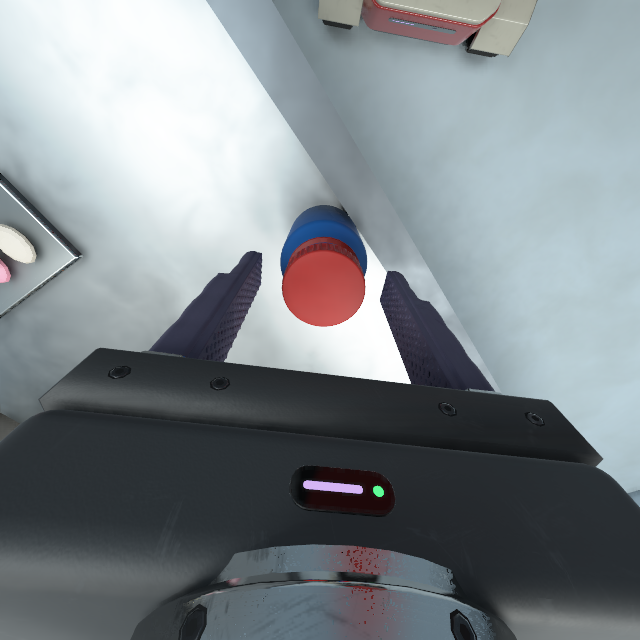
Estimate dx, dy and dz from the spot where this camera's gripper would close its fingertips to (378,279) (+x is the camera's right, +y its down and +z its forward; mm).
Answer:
(53, -8, 68)

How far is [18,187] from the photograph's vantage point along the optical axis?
0.24 metres

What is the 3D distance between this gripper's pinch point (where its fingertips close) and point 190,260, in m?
0.14

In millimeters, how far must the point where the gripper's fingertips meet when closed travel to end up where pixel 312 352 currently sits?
130

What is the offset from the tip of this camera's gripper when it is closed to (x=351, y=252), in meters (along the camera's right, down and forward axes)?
(0.017, -0.011, -0.030)

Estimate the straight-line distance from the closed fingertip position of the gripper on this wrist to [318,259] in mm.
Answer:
54

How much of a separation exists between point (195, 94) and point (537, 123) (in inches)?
45.05

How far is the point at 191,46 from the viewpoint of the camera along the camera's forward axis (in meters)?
0.19

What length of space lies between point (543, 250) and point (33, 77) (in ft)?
4.59

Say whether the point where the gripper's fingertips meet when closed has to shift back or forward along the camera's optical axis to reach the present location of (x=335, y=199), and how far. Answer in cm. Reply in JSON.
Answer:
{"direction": "forward", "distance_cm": 3.4}

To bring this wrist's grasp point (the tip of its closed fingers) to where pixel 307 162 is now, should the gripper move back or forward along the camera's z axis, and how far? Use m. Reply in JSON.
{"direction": "forward", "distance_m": 0.021}

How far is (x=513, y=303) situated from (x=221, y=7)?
1.38 meters

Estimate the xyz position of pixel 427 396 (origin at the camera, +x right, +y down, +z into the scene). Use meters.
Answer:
(0.029, 0.021, 0.079)

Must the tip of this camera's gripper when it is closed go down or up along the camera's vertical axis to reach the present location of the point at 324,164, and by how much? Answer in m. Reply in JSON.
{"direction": "up", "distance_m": 0.080}

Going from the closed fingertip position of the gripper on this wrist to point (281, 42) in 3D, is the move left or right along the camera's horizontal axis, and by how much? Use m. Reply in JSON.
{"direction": "left", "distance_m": 0.025}

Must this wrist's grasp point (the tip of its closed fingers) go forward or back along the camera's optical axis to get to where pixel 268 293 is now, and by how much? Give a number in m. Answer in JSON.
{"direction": "forward", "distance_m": 0.077}

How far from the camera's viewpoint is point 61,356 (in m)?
0.32

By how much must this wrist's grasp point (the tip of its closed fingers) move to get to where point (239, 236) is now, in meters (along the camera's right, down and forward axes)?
(-0.073, -0.043, 0.050)

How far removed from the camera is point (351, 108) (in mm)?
900

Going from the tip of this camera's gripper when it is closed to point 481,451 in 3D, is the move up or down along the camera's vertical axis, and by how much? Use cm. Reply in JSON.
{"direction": "down", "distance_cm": 6.1}
